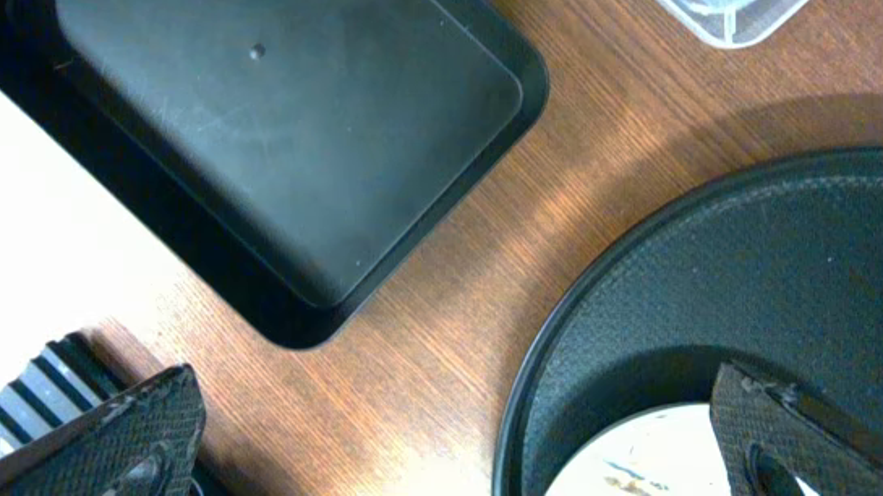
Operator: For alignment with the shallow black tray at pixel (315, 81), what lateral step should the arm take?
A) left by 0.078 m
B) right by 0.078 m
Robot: A
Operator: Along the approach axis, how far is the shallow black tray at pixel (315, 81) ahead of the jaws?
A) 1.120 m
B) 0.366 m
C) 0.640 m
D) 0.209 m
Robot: D
